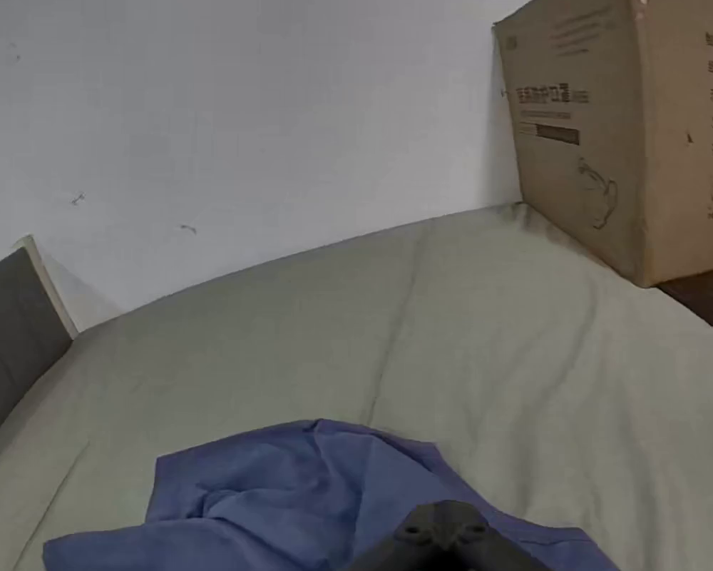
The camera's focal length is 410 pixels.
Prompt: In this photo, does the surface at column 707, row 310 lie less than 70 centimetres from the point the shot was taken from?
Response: Yes.

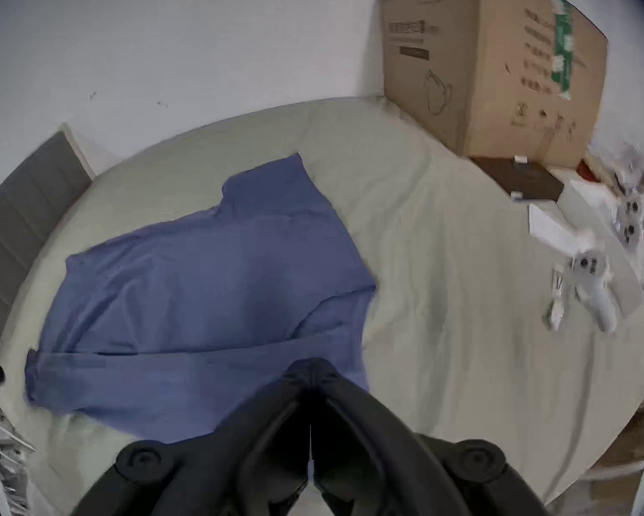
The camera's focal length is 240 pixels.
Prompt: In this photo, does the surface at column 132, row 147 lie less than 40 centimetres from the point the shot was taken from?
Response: No.

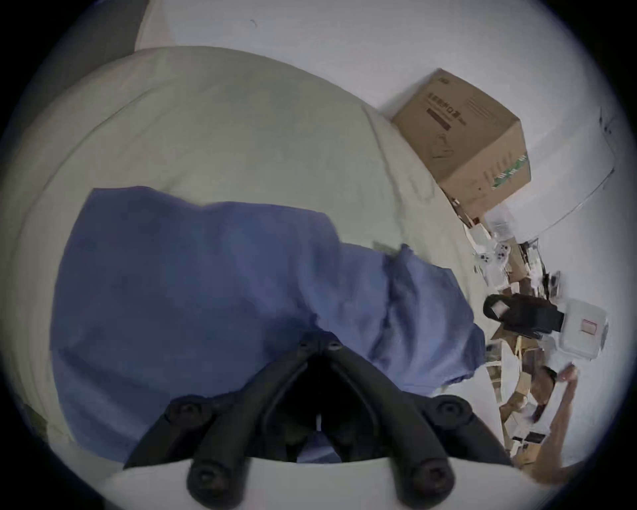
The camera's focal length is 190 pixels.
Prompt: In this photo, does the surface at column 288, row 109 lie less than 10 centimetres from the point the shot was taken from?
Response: No.

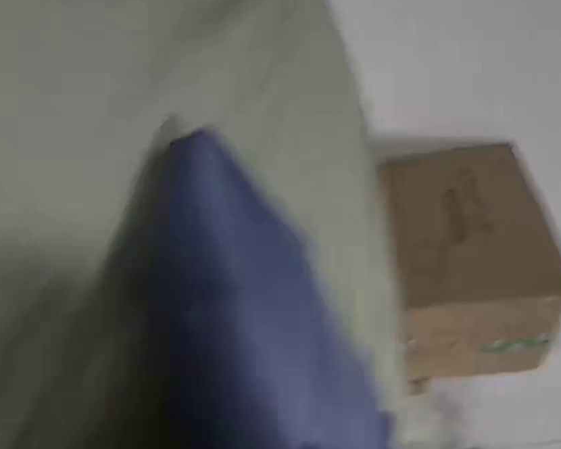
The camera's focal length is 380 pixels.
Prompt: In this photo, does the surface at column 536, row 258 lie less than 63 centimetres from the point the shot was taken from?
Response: No.

